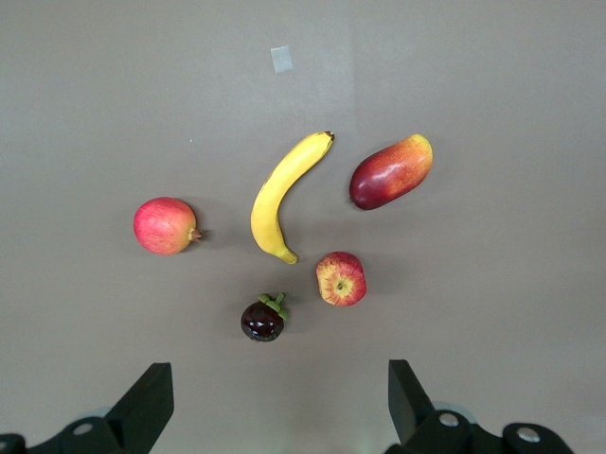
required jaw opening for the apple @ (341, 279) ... 6 centimeters
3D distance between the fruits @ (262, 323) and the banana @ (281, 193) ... 18 centimeters
